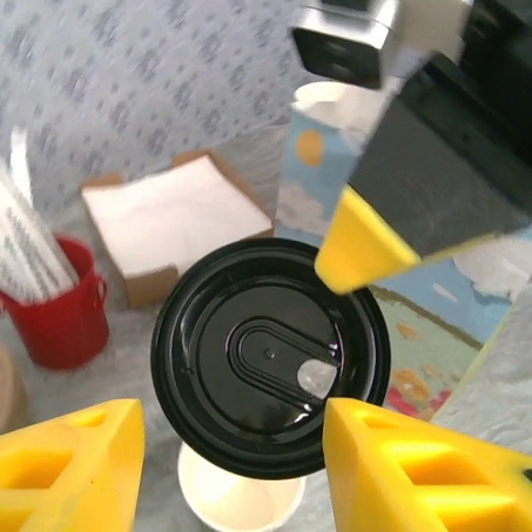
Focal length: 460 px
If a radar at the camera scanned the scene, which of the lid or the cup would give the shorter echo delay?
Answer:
The lid.
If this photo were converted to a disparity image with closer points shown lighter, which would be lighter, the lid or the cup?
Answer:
The lid.
